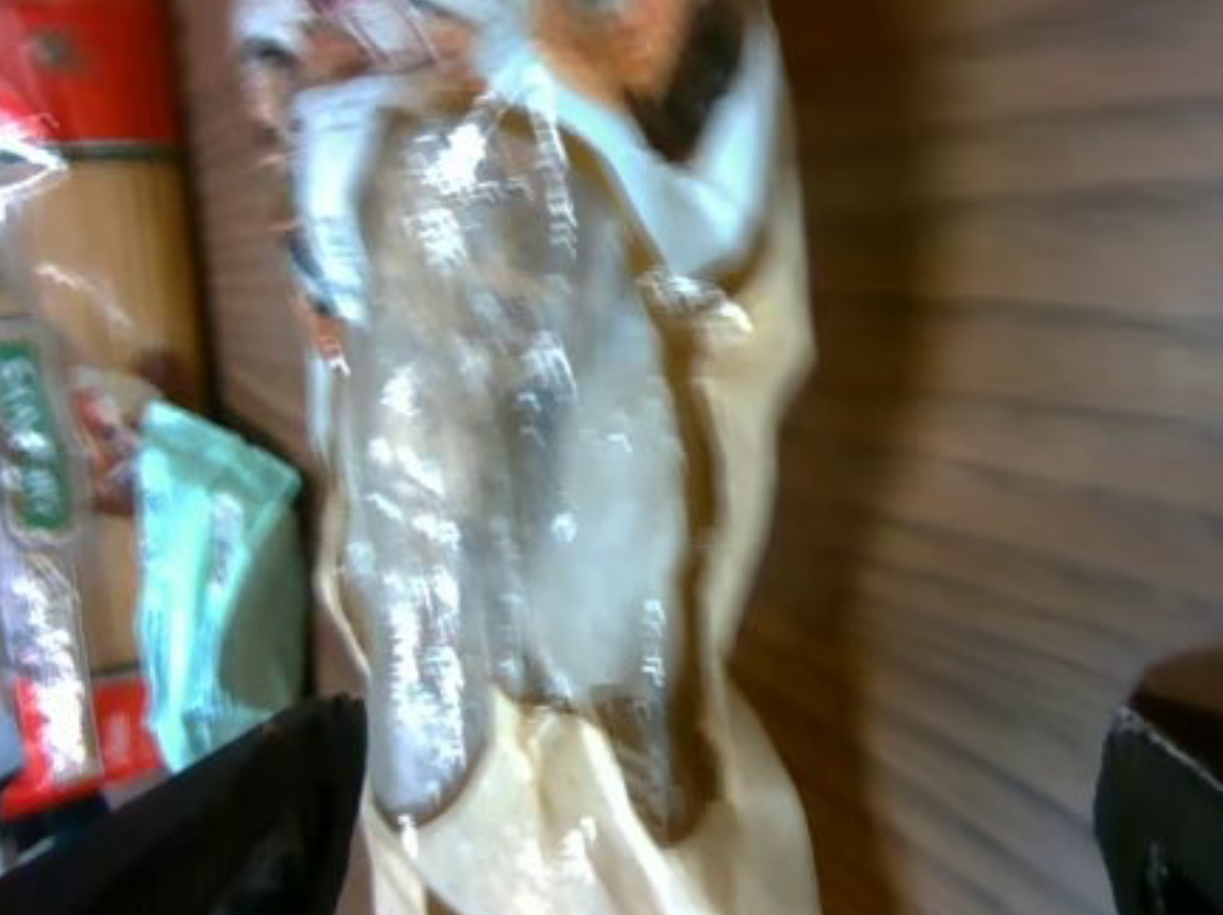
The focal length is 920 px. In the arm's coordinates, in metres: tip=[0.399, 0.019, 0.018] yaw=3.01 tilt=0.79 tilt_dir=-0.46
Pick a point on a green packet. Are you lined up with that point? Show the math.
Green packet: at (224, 602)
Where the gripper would land if it went straight down: (905, 648)
Gap right in the picture: about -0.210 m
Gap up in the picture: about -0.050 m, after correcting for the viewing angle (in raw pixels, the point is above the landing spot)
Picture right, in the arm's axes = (cos(yaw), sin(yaw)) = (cos(3.01), sin(3.01)) = (-0.991, 0.131)
Picture up, in the arm's axes = (-sin(yaw), cos(yaw)) = (-0.131, -0.991)
Move = gap right * picture right + gap up * picture up = -0.210 * (-0.991, 0.131) + (-0.050) * (-0.131, -0.991) = (0.215, 0.022) m
New position = tip + move = (0.399, 0.019) + (0.215, 0.022) = (0.614, 0.041) m
Distance to move = sqrt(0.215^2 + 0.022^2) = 0.216 m
Lined up (within 0.02 m)? 0.216 >= 0.02, so no
